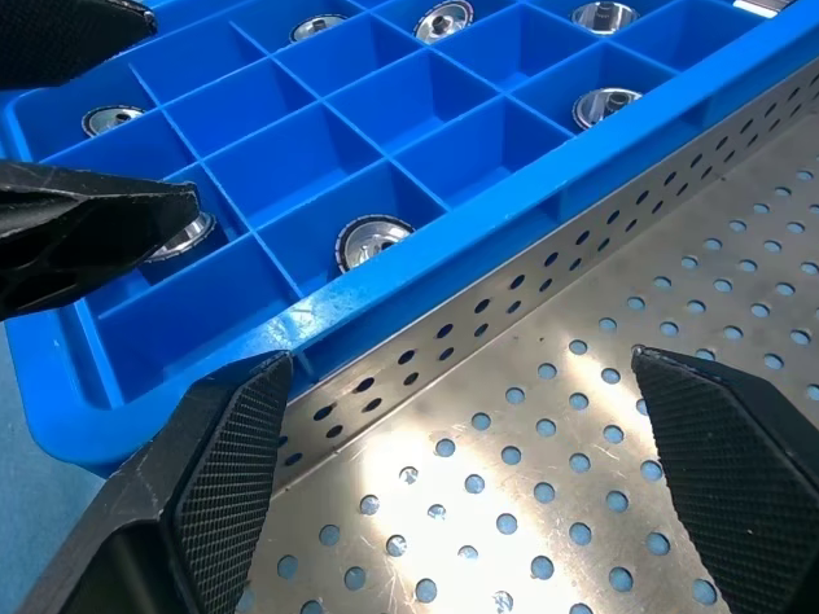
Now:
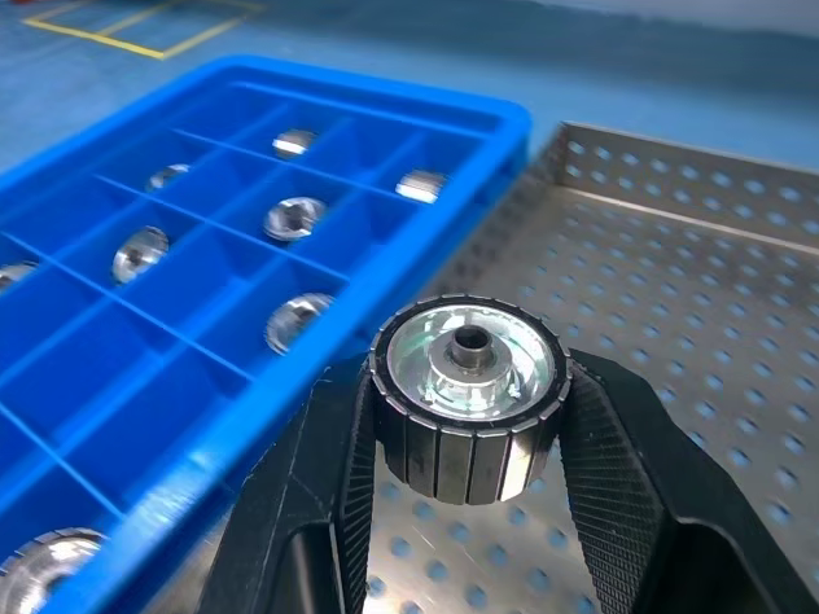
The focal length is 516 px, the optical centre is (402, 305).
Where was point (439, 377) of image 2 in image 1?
moved
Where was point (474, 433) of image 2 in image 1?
moved
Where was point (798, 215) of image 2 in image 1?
out of view
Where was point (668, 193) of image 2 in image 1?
out of view
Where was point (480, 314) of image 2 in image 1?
moved
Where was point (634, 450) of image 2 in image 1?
on the gripper
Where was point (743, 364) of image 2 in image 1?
out of view
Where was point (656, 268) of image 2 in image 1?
out of view
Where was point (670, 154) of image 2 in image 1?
out of view
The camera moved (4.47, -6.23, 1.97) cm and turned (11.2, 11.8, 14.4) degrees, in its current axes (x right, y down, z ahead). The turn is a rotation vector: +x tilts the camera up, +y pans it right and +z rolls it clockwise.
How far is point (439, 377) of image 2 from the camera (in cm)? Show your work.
Match in image 1: it moved, so can't triangulate
Depth ≈ 8.5 cm
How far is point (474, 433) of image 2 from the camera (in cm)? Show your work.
Match in image 1: it moved, so can't triangulate
Depth ≈ 7.7 cm
